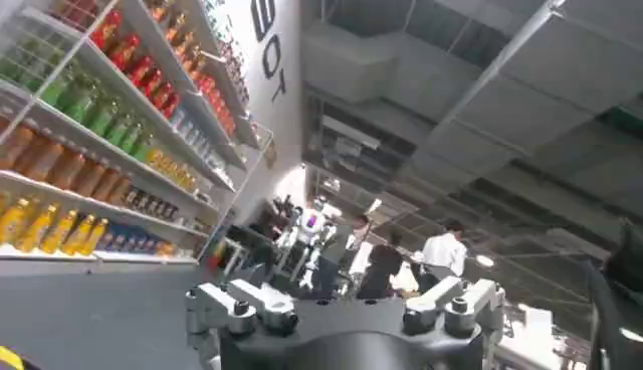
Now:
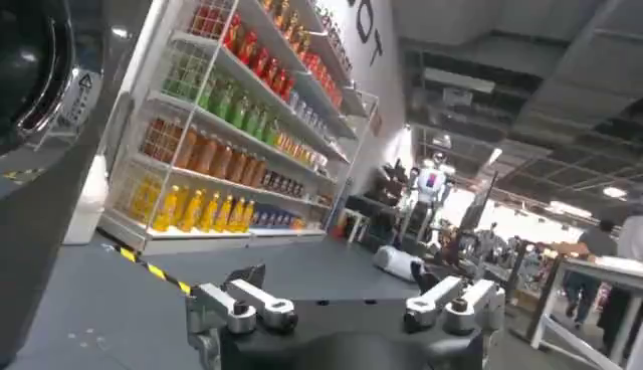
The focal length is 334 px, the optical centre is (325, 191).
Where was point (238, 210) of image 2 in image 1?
[83, 229]
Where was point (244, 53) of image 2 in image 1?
[120, 56]
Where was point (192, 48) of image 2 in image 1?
[46, 33]
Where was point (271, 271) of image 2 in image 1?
[111, 305]
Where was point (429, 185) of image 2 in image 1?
[309, 226]
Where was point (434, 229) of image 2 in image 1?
[308, 269]
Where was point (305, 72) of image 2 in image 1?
[195, 93]
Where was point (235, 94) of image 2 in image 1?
[101, 96]
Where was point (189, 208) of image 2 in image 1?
[3, 220]
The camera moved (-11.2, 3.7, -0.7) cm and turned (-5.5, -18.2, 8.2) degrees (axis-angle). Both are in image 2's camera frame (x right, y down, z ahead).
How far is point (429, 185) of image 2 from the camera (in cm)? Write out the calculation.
Match in image 1: (309, 226)
Lens distortion: small
Without the rotation = (309, 226) rotated by (5.5, 18.2, -8.2) degrees = (420, 189)
Disparity in x = 420 - 429 = -9 px, too small to triangulate
Estimated depth ≈ 412.0 cm
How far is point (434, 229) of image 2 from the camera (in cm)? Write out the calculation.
Match in image 1: (308, 269)
Lens distortion: small
Without the rotation = (308, 269) rotated by (5.5, 18.2, -8.2) degrees = (425, 232)
Disparity in x = 425 - 434 = -9 px, too small to triangulate
Estimated depth ≈ 421.5 cm
